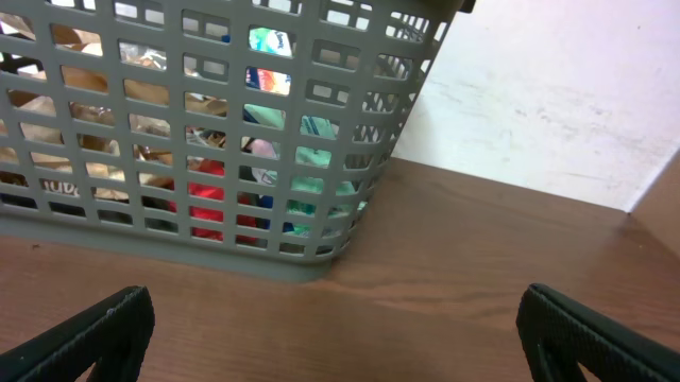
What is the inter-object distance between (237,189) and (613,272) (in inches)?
19.90

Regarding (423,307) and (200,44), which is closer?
(200,44)

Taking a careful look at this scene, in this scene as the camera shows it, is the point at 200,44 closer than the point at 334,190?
Yes

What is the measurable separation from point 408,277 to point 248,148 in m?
0.223

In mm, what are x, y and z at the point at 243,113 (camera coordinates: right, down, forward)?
(-59, -49, 220)

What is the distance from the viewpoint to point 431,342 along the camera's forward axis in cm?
30.3

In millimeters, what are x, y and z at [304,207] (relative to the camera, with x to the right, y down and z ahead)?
(-26, 14, 275)

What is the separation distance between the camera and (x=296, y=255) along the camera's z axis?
29.7cm

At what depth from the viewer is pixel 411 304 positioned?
1.101 feet

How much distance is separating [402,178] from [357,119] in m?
0.362

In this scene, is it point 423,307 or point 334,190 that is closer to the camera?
point 334,190

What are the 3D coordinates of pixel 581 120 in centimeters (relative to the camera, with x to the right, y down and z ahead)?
(41.2, -11.6, 57.5)

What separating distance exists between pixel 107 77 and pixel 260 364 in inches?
8.52

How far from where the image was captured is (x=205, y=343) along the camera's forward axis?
25.7 centimetres

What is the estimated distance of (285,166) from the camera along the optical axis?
239 millimetres

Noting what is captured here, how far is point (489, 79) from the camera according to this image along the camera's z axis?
55.4 centimetres

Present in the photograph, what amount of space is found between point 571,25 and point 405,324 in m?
0.502

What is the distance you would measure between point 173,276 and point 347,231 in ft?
0.519

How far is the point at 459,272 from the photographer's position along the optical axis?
15.47 inches

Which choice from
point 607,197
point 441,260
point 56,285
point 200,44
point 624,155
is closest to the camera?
point 200,44

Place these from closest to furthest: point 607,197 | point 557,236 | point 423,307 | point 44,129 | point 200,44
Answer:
1. point 200,44
2. point 44,129
3. point 423,307
4. point 557,236
5. point 607,197

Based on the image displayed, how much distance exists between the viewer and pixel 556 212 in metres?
0.581

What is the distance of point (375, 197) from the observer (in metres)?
0.498
